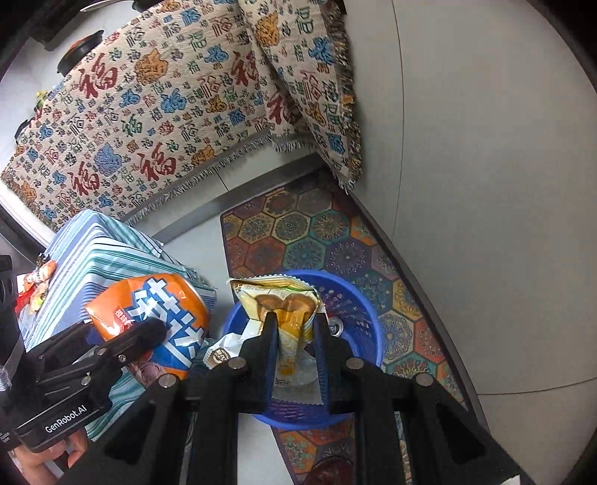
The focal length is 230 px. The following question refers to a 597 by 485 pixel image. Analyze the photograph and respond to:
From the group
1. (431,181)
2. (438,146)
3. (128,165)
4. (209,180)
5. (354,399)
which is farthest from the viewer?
(209,180)

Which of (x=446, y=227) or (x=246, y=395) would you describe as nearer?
(x=246, y=395)

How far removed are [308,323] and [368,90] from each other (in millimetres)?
348

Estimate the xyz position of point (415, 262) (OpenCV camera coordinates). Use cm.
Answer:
(24.2, 1.0, 41.3)

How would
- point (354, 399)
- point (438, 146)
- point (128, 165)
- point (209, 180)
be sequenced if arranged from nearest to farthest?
point (354, 399)
point (438, 146)
point (128, 165)
point (209, 180)

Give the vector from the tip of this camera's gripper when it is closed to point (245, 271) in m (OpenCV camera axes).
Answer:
(-0.152, 0.007, 0.551)

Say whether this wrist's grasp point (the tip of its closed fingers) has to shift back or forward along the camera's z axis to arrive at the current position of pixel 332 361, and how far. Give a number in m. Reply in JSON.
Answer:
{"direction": "back", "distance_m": 0.048}

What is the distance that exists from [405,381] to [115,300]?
259mm

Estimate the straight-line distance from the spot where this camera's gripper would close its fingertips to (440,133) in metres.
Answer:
0.255

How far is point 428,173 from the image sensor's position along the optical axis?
0.848 ft

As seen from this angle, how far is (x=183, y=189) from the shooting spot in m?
0.644

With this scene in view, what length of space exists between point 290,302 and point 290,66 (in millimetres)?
447

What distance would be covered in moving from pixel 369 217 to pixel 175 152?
1.960 ft

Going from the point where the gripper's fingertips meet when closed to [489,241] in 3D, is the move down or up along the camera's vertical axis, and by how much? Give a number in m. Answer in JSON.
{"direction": "up", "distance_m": 0.055}

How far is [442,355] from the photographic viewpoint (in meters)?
0.420

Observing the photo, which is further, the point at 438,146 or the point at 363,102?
the point at 363,102

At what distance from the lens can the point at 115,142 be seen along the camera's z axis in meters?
0.425

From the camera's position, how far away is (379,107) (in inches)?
10.90

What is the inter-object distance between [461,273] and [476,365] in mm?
194

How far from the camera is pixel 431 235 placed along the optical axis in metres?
0.322

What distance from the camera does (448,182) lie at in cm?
22.9

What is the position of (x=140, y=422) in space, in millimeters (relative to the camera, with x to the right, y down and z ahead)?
(-47, 50, 44)

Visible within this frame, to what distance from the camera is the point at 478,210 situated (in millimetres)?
196

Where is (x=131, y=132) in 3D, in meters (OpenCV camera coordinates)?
(-0.446, -0.341, 0.433)

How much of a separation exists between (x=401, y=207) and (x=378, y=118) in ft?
0.542

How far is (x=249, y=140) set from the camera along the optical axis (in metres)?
0.614
